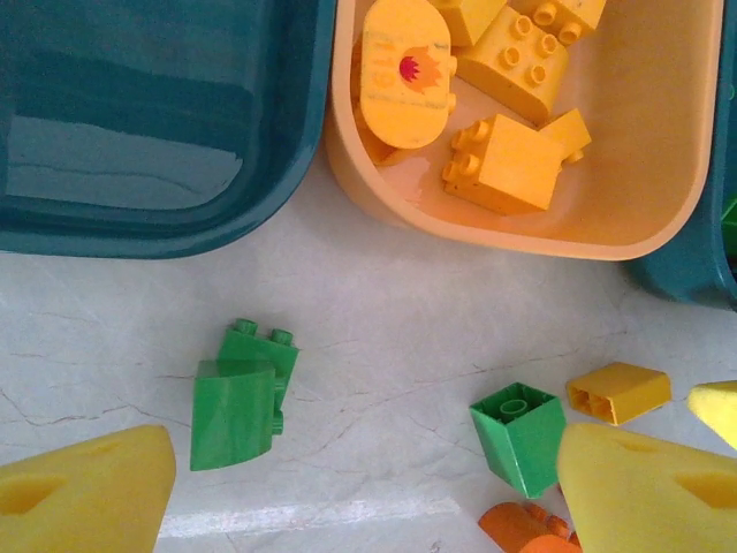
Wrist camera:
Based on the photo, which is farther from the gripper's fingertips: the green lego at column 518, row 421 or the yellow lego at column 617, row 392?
yellow lego

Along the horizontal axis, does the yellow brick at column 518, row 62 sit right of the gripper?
yes

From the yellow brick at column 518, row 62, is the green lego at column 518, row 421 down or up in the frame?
down

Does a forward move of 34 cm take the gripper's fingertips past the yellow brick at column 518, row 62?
yes

